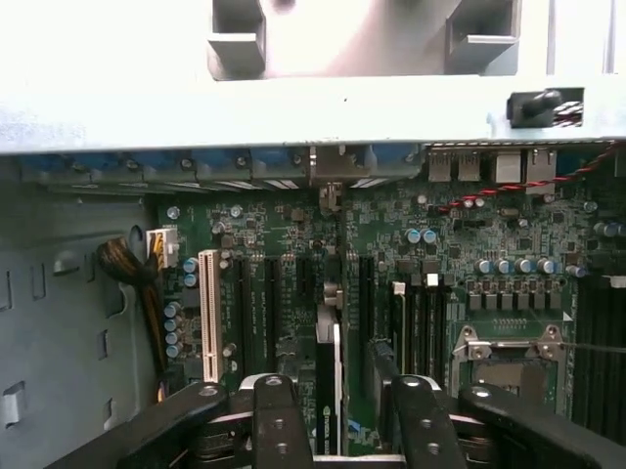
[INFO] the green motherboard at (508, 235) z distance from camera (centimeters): 24.9
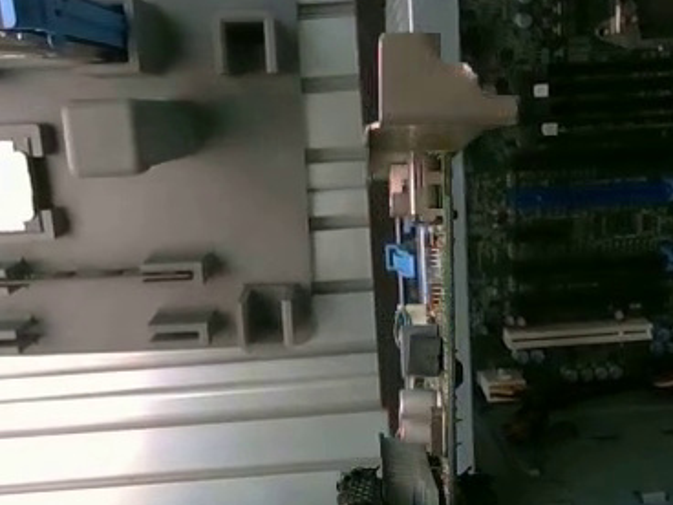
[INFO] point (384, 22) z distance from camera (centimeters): 38.9
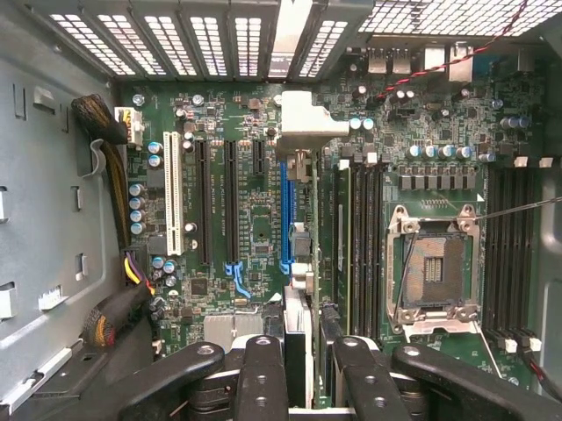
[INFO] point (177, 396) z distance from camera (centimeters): 8.9
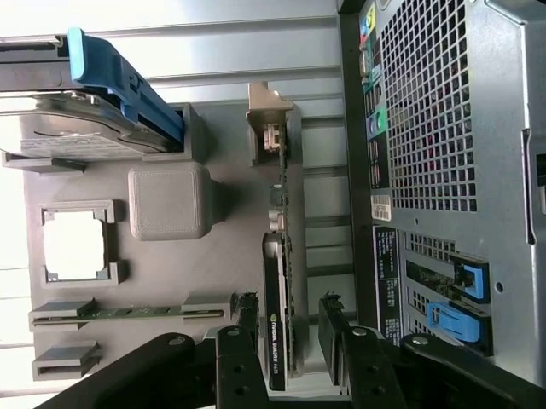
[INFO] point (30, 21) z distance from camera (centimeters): 26.4
